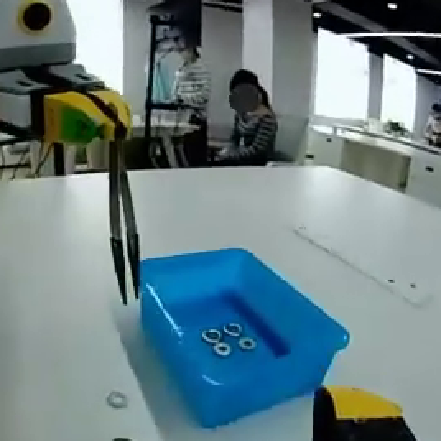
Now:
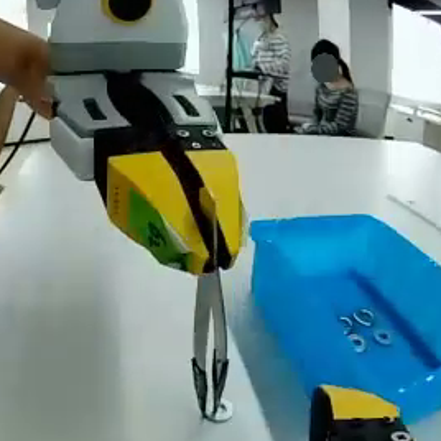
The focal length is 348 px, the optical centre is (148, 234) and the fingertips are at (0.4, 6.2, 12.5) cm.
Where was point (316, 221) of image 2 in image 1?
[191, 257]
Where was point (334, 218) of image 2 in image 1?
[209, 253]
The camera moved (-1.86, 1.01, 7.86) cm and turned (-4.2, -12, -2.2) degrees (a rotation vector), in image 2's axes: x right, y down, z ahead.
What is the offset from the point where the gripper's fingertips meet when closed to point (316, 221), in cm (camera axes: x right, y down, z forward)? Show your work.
Match in image 1: (191, 257)
Lens distortion: too large to triangulate
Depth ≈ 24.5 cm
Right of the camera ≈ 12.9 cm
Down from the camera ≈ -1.0 cm
Offset = (right, down, depth) − fingertips = (12.9, -1.0, 24.5) − (0.4, 6.2, 12.5) = (12.5, -7.2, 12.0) cm
Between the fingers? no
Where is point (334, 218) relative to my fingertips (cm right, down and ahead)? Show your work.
Match in image 1: (209, 253)
Lens distortion: too large to triangulate
Depth ≈ 24.6 cm
Right of the camera ≈ 14.7 cm
Down from the camera ≈ -1.3 cm
Offset = (right, down, depth) − fingertips = (14.7, -1.3, 24.6) − (0.4, 6.2, 12.5) = (14.3, -7.5, 12.1) cm
Between the fingers? no
